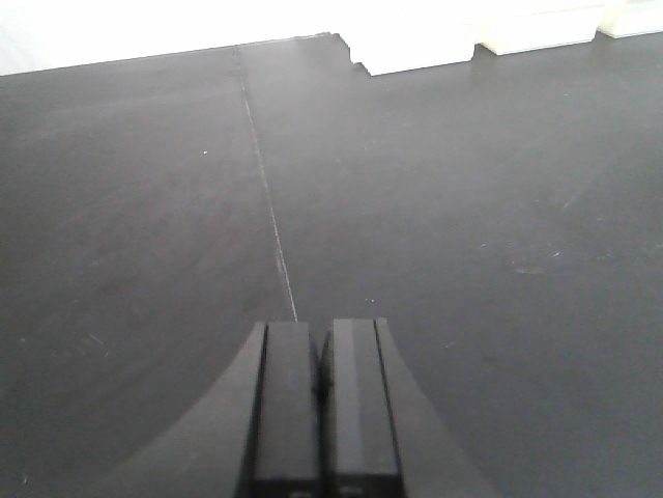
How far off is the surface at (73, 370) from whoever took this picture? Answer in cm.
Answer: approximately 28.9 cm
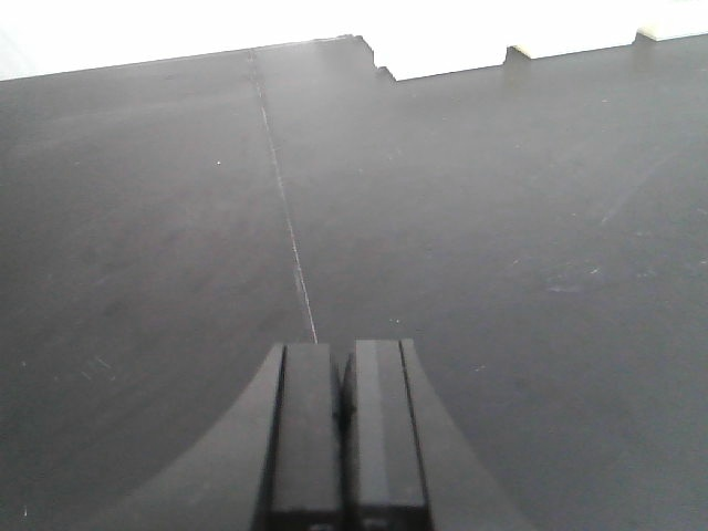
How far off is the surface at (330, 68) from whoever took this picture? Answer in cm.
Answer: approximately 66.8 cm
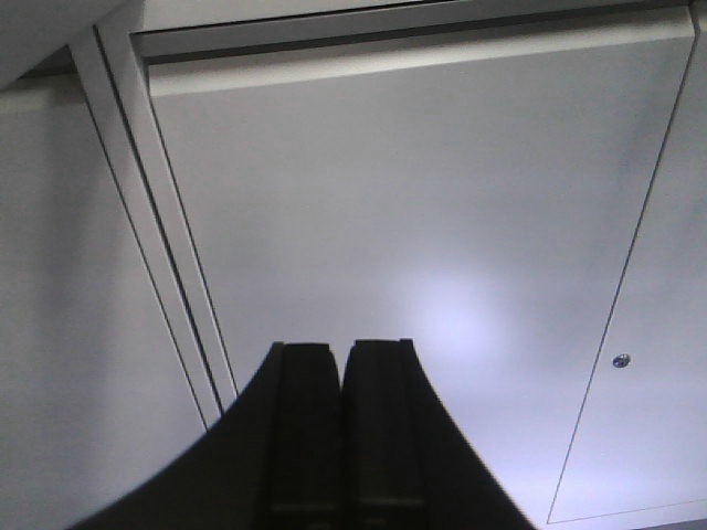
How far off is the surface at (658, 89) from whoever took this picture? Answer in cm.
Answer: approximately 44.6 cm
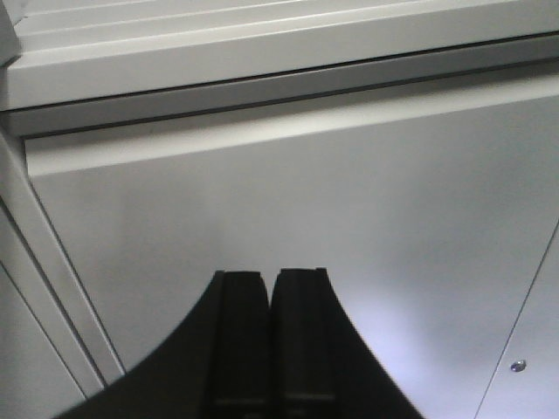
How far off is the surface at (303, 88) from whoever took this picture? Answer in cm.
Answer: approximately 27.5 cm
